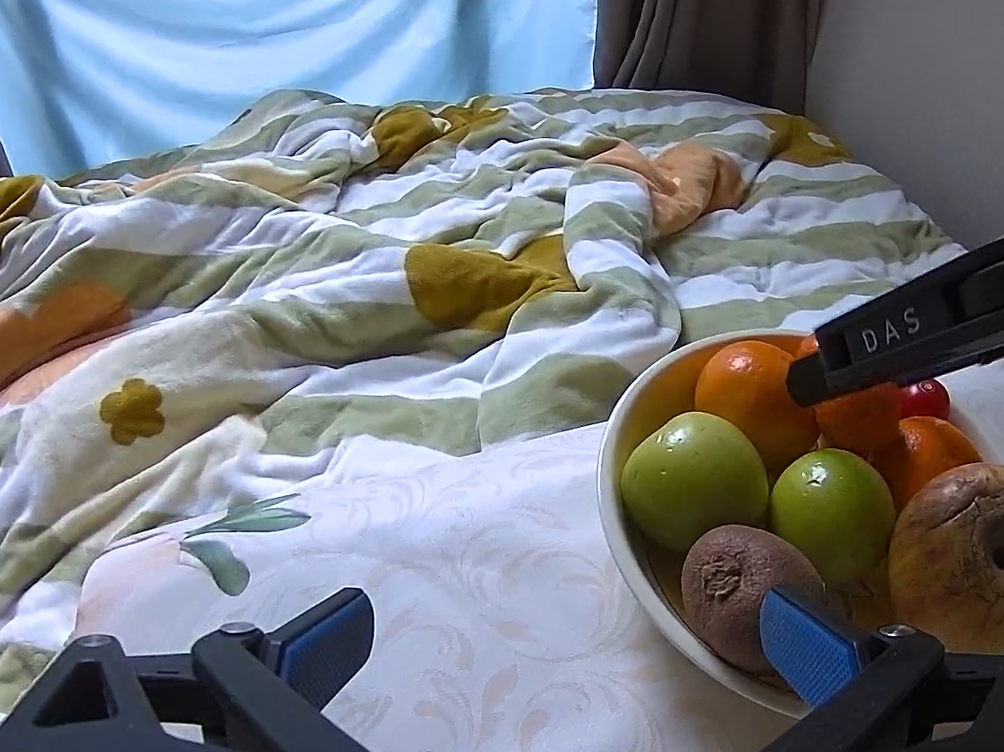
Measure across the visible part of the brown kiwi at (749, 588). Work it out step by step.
True size ≈ 4.3 cm
Endpoints: (718, 657), (774, 535)
Size in pixels = sqrt((774 - 718)^2 + (657 - 535)^2) = 134 px
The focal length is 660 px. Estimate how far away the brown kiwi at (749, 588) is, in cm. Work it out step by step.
Depth = focal length * true size / size in pixels = 660 * 4.3 / 134 = 21.2 cm
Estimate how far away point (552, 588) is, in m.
0.26
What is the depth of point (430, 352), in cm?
62.2
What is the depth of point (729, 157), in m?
0.86
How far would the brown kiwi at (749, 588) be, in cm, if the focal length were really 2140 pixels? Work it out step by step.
Depth = focal length * true size / size in pixels = 2140 * 4.3 / 134 = 68.7 cm
